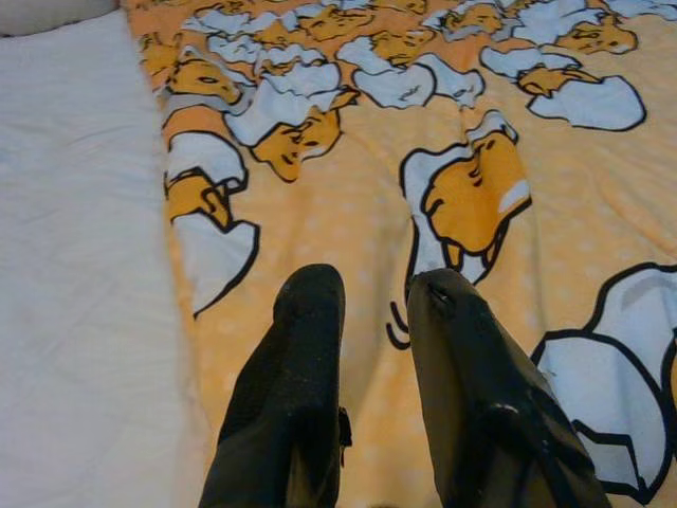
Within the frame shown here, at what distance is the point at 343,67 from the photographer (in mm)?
603

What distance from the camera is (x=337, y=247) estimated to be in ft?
0.996

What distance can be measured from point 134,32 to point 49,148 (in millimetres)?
387

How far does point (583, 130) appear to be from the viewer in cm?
44.7

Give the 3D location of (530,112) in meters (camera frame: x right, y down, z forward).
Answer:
(0.208, -0.166, 0.478)

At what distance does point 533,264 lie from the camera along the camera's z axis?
313 mm

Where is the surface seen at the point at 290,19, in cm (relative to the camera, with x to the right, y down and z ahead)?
(-9.7, -44.1, 77.8)

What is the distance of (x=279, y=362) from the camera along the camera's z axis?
2.61 inches

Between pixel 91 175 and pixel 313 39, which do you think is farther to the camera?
pixel 313 39

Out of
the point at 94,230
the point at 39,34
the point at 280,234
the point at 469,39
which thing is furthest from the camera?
the point at 39,34

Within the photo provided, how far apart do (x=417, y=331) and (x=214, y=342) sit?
8.31 inches

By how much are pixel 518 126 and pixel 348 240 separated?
271 millimetres

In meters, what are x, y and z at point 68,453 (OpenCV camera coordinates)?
(-0.168, 0.117, 0.264)

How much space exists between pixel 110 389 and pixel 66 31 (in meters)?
0.867

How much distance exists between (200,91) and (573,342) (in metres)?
0.479

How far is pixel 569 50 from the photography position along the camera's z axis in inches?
23.54

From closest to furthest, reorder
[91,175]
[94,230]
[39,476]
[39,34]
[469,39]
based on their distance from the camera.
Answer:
1. [39,476]
2. [94,230]
3. [91,175]
4. [469,39]
5. [39,34]

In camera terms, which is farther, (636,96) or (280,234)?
(636,96)

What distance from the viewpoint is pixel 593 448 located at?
0.791 ft

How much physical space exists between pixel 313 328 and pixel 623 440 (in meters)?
0.254

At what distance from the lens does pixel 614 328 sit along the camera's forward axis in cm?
27.7

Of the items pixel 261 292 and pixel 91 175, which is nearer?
pixel 261 292

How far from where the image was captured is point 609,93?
1.640ft
